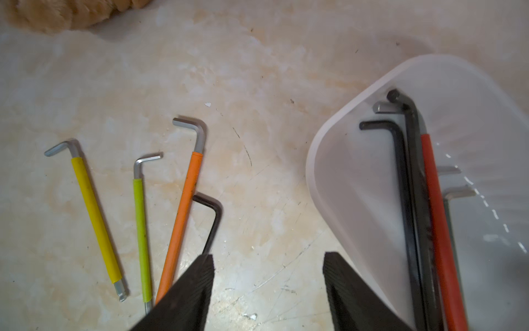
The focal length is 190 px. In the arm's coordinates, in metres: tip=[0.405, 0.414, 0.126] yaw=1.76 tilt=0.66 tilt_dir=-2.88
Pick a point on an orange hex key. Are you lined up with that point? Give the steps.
Orange hex key: pixel (183, 218)
Spot straight below the gripper: (270, 235)
Offset right in the image: about -0.094 m
Offset up in the image: about 0.016 m
Image right, in the arm's axes = (cos(yaw), sin(yaw)) = (cos(1.76), sin(1.76)) = (-0.188, 0.982)
Image up, in the arm's axes = (-sin(yaw), cos(yaw)) = (-0.982, -0.188)
Move = offset right * image right + offset up * image up = -0.094 * (-0.188, 0.982) + 0.016 * (-0.982, -0.188) = (0.002, -0.095) m
New position = tip + move = (0.405, 0.414) + (0.002, -0.095) = (0.407, 0.319) m
Distance to move = sqrt(0.002^2 + (-0.095)^2) = 0.095 m
Lined up (within 0.02 m)? 0.095 >= 0.02, so no
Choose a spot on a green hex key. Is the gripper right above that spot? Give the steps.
Green hex key: pixel (140, 229)
Spot straight below the gripper: (270, 235)
Offset right in the image: about -0.143 m
Offset up in the image: about 0.003 m
Image right, in the arm's axes = (cos(yaw), sin(yaw)) = (cos(1.76), sin(1.76)) = (-0.188, 0.982)
Image up, in the arm's axes = (-sin(yaw), cos(yaw)) = (-0.982, -0.188)
Move = offset right * image right + offset up * image up = -0.143 * (-0.188, 0.982) + 0.003 * (-0.982, -0.188) = (0.024, -0.141) m
New position = tip + move = (0.405, 0.414) + (0.024, -0.141) = (0.429, 0.273) m
Distance to move = sqrt(0.024^2 + (-0.141)^2) = 0.143 m
Lined up (within 0.02 m)? 0.143 >= 0.02, so no
